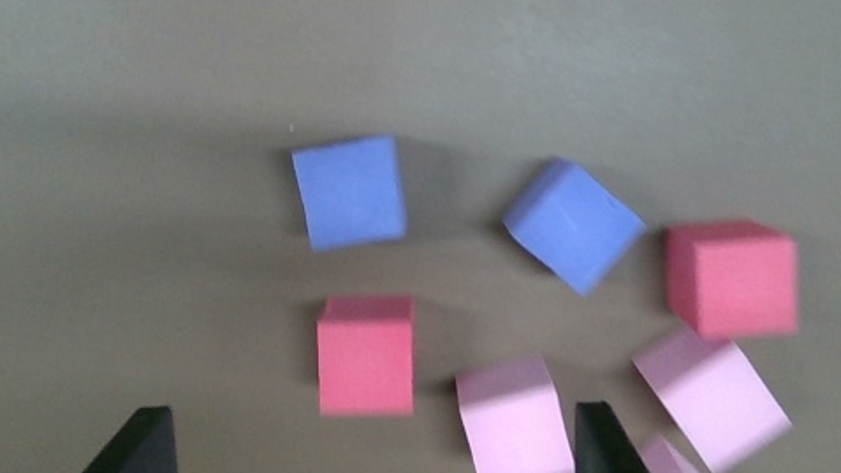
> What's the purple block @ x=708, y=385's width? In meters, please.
0.06 m.
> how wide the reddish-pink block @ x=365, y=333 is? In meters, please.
0.06 m.
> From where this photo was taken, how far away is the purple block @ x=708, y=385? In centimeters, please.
42 cm.
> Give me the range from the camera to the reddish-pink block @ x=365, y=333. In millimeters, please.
425 mm.
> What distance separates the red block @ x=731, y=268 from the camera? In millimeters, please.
417 mm.
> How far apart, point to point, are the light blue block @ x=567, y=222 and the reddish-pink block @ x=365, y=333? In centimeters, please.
14 cm.
